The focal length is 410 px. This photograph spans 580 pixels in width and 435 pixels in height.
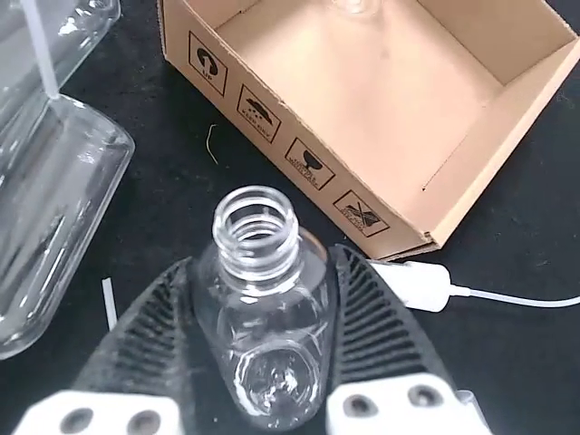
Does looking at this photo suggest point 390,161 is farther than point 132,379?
Yes

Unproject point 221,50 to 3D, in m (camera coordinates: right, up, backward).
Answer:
(-0.026, 0.066, -0.167)

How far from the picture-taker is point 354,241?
0.205 meters

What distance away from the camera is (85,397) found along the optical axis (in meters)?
0.077

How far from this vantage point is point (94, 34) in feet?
0.624

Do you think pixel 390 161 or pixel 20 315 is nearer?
pixel 20 315

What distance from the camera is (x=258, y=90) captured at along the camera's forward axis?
0.168 m

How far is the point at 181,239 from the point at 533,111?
6.75 inches

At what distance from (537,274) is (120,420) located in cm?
23.1

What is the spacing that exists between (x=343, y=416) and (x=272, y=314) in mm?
44

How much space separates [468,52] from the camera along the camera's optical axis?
256 millimetres

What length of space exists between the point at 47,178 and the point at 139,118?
5.8 centimetres

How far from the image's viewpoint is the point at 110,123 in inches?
6.57

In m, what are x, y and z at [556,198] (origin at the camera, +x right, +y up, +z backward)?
(0.162, 0.008, -0.247)

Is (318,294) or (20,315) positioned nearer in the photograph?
(318,294)

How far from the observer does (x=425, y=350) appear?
0.089 meters

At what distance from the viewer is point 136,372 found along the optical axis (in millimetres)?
87

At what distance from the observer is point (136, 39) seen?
21.1cm

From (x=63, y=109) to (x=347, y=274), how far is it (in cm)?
12.6

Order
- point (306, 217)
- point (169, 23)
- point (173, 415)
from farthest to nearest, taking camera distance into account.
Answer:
point (306, 217) > point (169, 23) > point (173, 415)

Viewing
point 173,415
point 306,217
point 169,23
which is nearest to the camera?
point 173,415

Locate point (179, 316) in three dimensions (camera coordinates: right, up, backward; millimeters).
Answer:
(-27, -27, -106)

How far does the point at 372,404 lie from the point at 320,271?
0.147 feet
